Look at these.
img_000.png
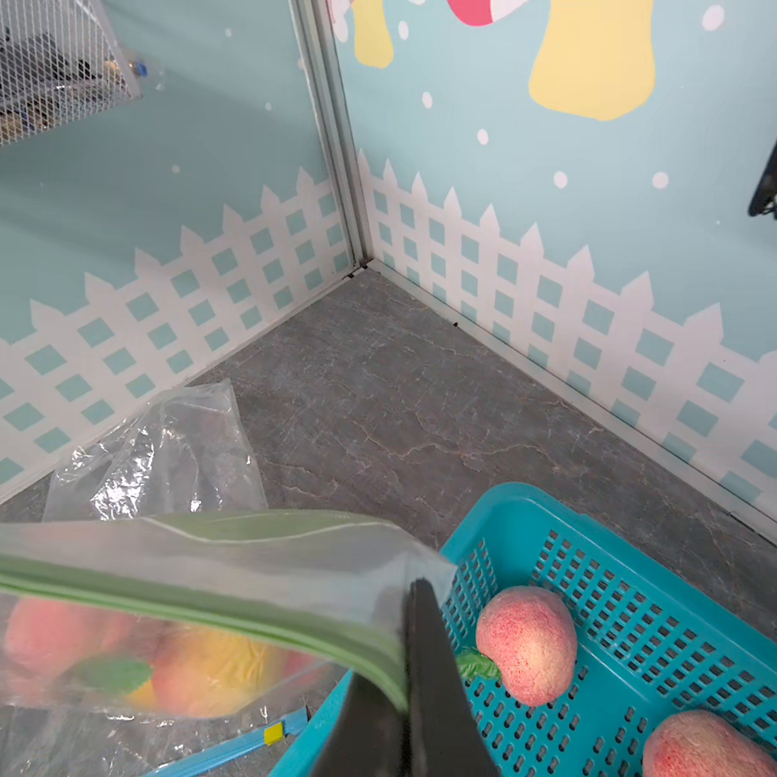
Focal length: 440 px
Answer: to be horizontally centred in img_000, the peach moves left.
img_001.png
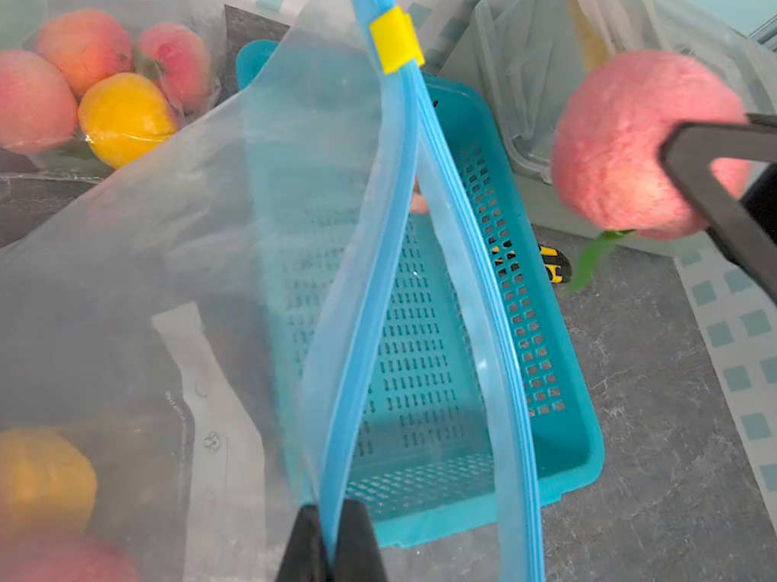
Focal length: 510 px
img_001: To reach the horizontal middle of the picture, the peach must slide right.
